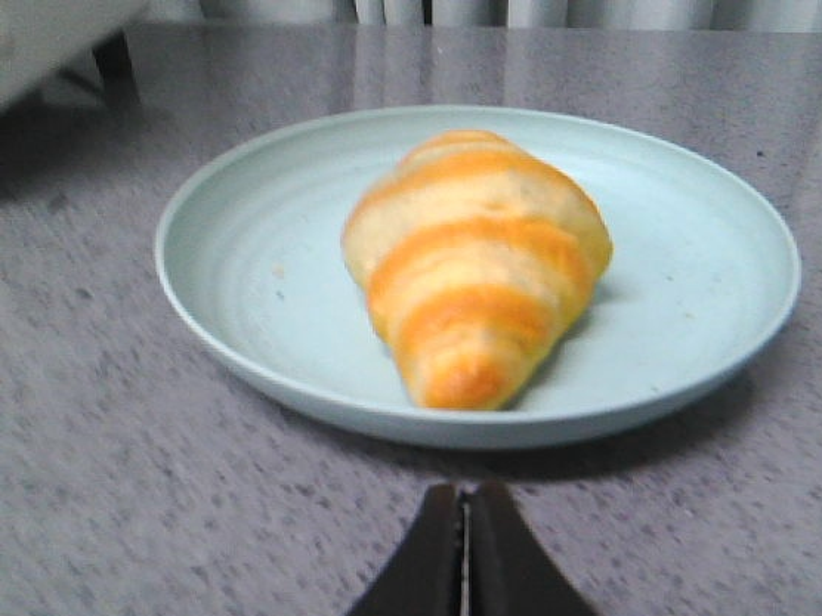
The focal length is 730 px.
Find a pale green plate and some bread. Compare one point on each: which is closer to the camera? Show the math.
Pale green plate: at (698, 288), depth: about 25.3 cm
Bread: at (478, 250), depth: about 19.8 cm
Comparison: 19.8 < 25.3
Closer: bread
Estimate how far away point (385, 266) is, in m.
0.209
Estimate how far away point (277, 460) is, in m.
0.187
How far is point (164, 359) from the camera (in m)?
0.218
